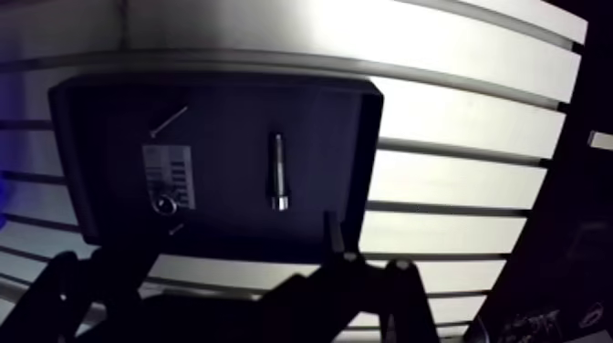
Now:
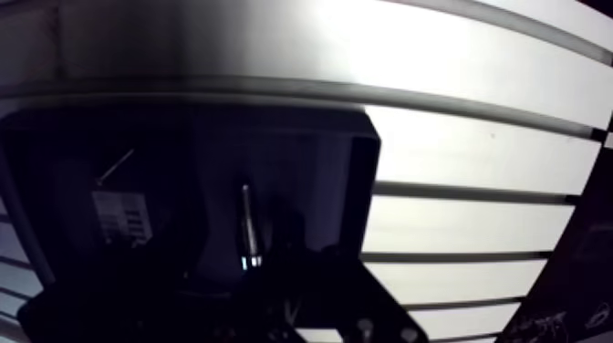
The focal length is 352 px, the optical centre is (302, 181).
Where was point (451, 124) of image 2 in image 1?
[438, 93]
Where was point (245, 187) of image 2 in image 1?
[278, 136]
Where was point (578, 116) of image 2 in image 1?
[542, 90]
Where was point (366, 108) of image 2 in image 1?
[372, 78]
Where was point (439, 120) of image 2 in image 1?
[428, 90]
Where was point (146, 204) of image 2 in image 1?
[191, 155]
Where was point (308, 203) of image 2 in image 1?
[327, 154]
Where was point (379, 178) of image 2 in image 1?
[382, 134]
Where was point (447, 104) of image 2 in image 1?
[434, 78]
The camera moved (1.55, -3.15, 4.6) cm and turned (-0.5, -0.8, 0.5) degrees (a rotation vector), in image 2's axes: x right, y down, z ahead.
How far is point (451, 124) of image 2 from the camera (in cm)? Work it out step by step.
Match in image 1: (438, 93)
Lens distortion: too large to triangulate
Depth by eye ≈ 16.6 cm
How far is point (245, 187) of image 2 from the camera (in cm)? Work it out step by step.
Match in image 1: (278, 136)
Lens distortion: small
With the camera's turn undone = (278, 136) rotated by (0.5, 0.8, -0.5) degrees = (283, 133)
Disparity in y = 133 − 187 = -54 px
Pixels from centre = 133 − 181 = -48 px
Depth = (focal length × move down − pixels from centre × move ahead) / disparity = (352 × (-3.15) − (-48) × 4.6) / (-54) = (-1108.8 − (-220.8)) / (-54) = -888 / (-54) = 16.4 cm
